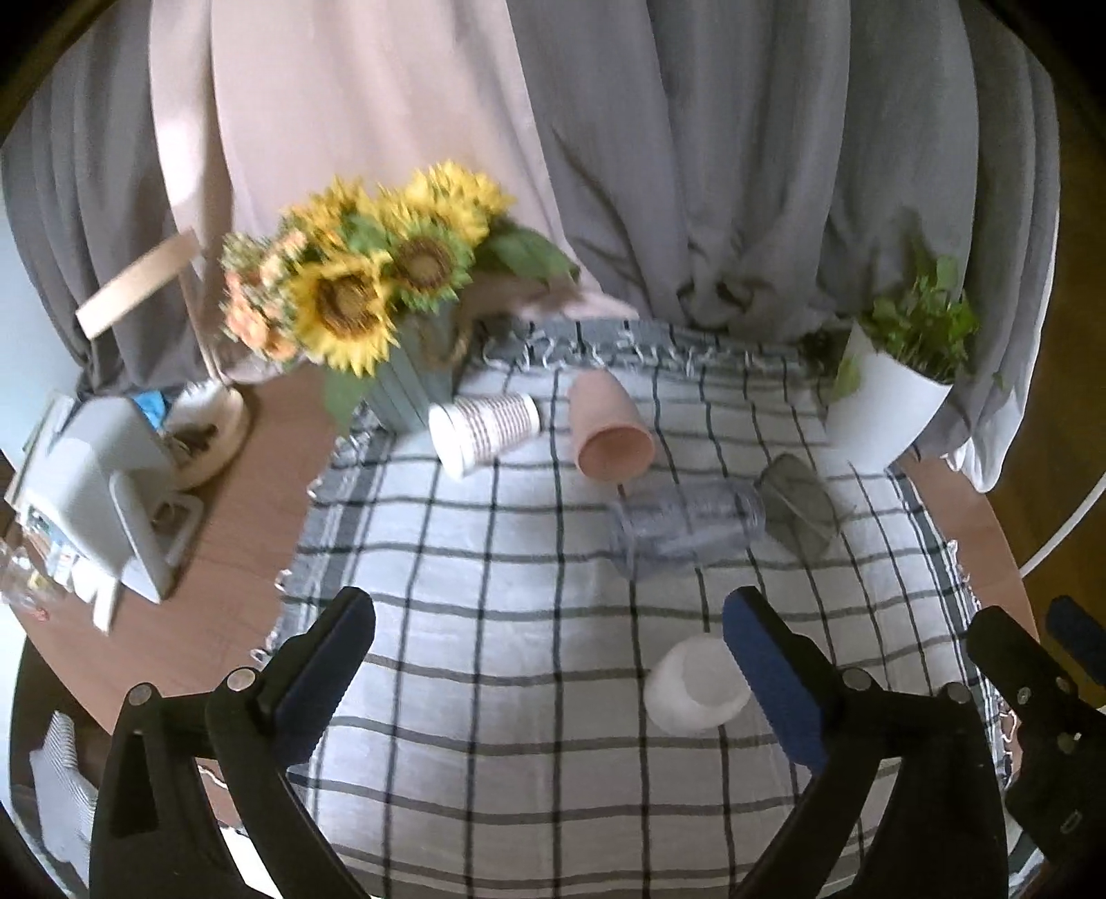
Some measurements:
Am I right that the tan cup at (612,441) is wider than 5 in? Answer in JSON.
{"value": false}
Guess how far the tan cup at (612,441) is from the lens. (in inches) Answer in JSON.
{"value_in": 16.4}
Roughly how long would you say the tan cup at (612,441) is? (in inches) Answer in JSON.
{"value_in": 4.7}
nearer the camera? the checked cloth or the patterned paper cup at (474,429)
Answer in JSON.
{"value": "checked cloth"}
